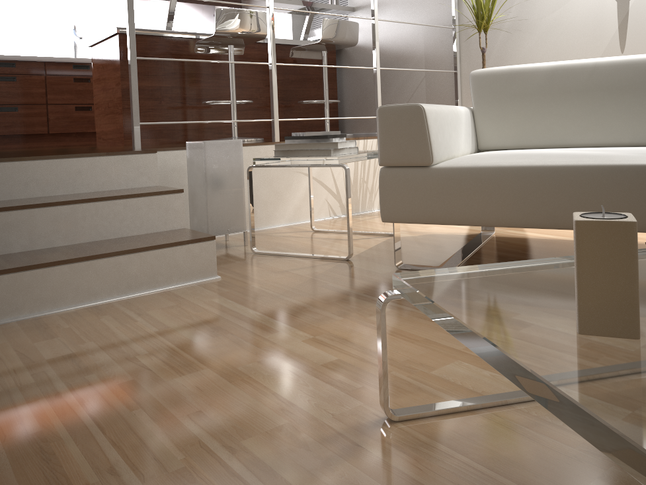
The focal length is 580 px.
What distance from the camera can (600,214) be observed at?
720 mm

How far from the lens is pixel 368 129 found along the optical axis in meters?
4.70

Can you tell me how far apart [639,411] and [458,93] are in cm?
361

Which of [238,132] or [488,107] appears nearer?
[488,107]

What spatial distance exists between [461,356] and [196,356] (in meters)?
0.60

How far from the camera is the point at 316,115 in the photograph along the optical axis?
186 inches

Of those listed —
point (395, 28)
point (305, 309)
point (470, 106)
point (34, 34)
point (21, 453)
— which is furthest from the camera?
point (34, 34)

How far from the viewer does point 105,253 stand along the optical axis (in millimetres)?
1831

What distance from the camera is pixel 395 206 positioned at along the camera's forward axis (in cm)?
191

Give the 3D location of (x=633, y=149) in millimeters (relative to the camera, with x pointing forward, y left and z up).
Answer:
(1827, -992, 296)

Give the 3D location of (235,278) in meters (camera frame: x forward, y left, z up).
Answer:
(2.07, 0.31, -0.12)

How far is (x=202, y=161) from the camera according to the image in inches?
97.1

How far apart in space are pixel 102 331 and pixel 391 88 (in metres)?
3.37

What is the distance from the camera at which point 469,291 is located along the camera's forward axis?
0.91 m

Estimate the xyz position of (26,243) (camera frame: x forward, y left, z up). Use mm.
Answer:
(1915, 969, 0)

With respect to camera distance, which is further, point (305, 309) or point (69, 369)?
point (305, 309)

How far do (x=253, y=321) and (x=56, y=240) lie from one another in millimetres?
823

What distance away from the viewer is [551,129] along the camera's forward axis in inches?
86.4

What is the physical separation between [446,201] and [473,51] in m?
2.33

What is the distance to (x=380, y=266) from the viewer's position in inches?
84.4

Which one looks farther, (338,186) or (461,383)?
(338,186)

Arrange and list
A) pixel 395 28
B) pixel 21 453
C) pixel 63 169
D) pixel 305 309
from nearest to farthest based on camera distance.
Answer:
pixel 21 453
pixel 305 309
pixel 63 169
pixel 395 28

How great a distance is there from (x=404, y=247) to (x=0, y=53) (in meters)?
4.62
